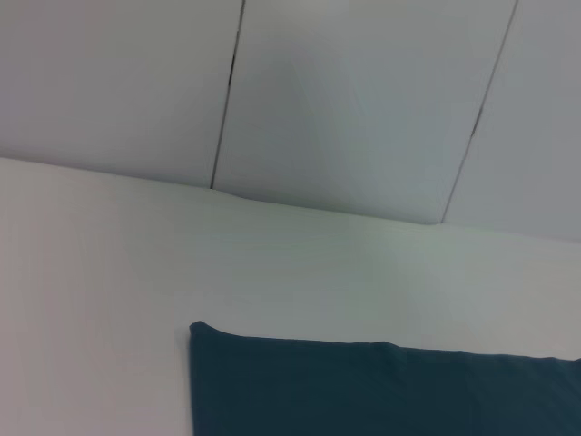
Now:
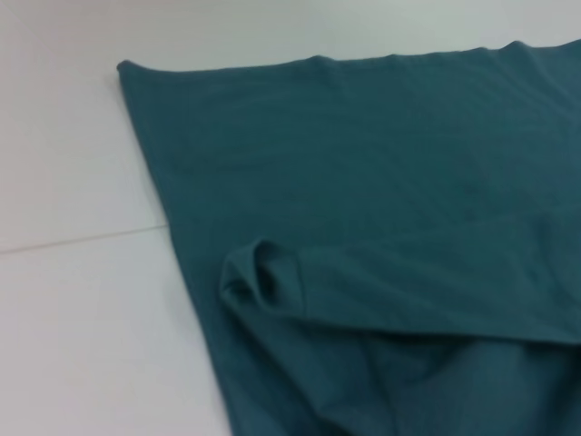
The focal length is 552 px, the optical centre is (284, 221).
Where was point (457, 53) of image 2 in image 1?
[525, 358]
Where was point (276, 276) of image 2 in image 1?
out of view
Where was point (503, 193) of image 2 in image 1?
out of view
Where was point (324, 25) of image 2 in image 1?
[392, 300]
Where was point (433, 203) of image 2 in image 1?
out of view
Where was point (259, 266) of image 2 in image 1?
out of view
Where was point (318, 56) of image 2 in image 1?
[384, 342]
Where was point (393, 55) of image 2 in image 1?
[460, 352]
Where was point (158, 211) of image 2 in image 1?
out of view
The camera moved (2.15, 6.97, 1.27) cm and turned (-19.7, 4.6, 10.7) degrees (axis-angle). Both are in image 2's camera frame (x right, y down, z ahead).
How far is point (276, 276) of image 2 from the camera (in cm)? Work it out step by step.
Same point in image 1: out of view, so can't triangulate
Depth ≈ 30.0 cm
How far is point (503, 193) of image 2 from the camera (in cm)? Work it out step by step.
Same point in image 1: out of view, so can't triangulate
Depth ≈ 38.4 cm
